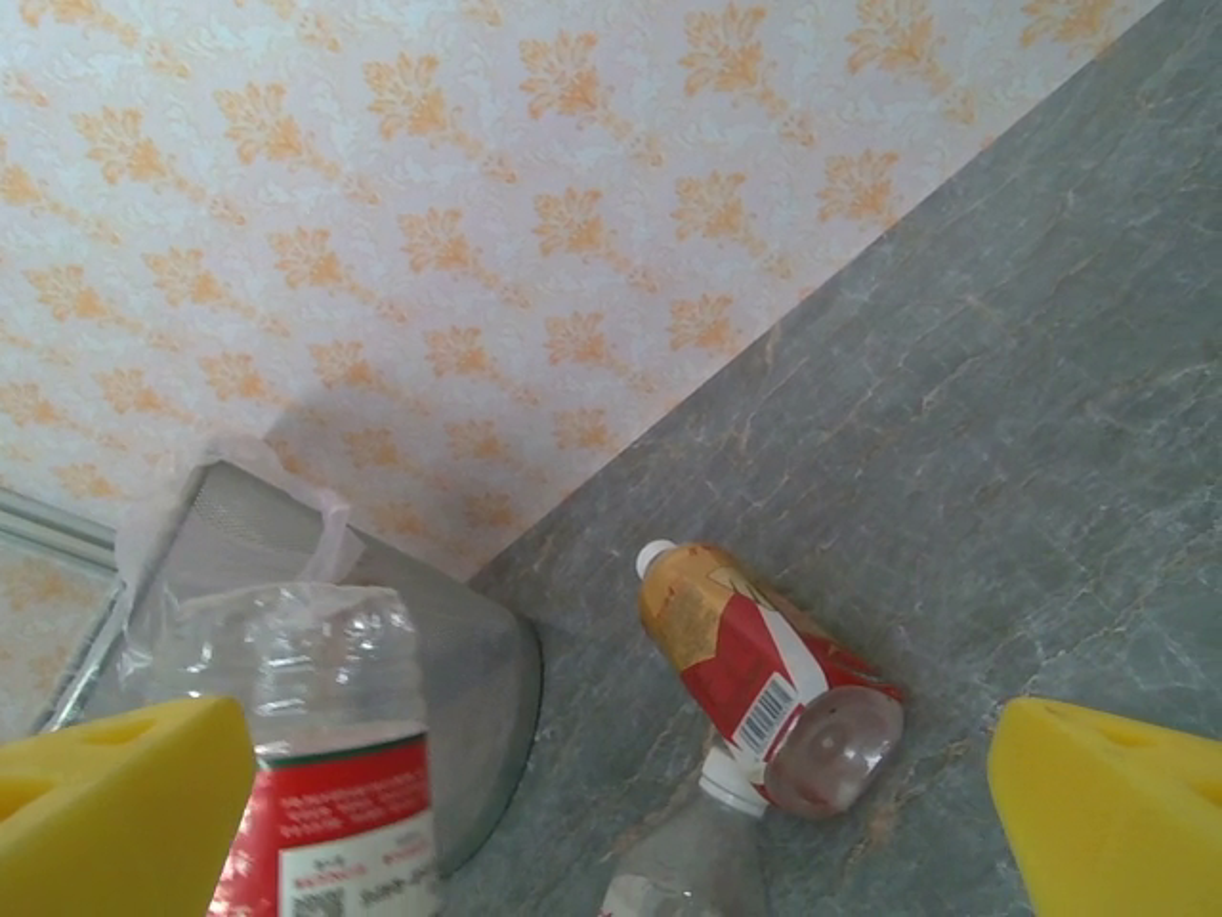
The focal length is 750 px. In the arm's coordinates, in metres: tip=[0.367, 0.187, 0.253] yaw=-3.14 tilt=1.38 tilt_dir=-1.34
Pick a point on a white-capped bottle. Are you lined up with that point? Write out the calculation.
White-capped bottle: at (694, 868)
Where the gripper would land, going straight down: below the picture
Error right in the picture ≈ -0.176 m
Error up in the picture ≈ 0.064 m
Picture right, in the arm's axes = (cos(yaw), sin(yaw)) = (cos(-3.14), sin(-3.14)) = (-1.000, -0.002)
Picture up, in the arm's axes = (-sin(yaw), cos(yaw)) = (0.002, -1.000)
Move = error right · picture right + error up · picture up = -0.176 · (-1.000, -0.002) + 0.064 · (0.002, -1.000) = (0.176, -0.064) m
New position = tip + move = (0.367, 0.187) + (0.176, -0.064) = (0.543, 0.123) m
Length of the move = √(0.176² + (-0.064)²) = 0.187 m
Lined up (within 0.02 m)? 0.187 ≥ 0.02, so no
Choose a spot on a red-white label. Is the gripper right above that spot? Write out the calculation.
Red-white label: at (333, 841)
Where the gripper would land, going straight down: below the picture
Error right in the picture ≈ -0.106 m
Error up in the picture ≈ 0.016 m
Picture right, in the arm's axes = (cos(yaw), sin(yaw)) = (cos(-3.14), sin(-3.14)) = (-1.000, -0.002)
Picture up, in the arm's axes = (-sin(yaw), cos(yaw)) = (0.002, -1.000)
Move = error right · picture right + error up · picture up = -0.106 · (-1.000, -0.002) + 0.016 · (0.002, -1.000) = (0.106, -0.016) m
New position = tip + move = (0.367, 0.187) + (0.106, -0.016) = (0.473, 0.171) m
Length of the move = √(0.106² + (-0.016)²) = 0.107 m
Lined up (within 0.02 m)? 0.107 ≥ 0.02, so no
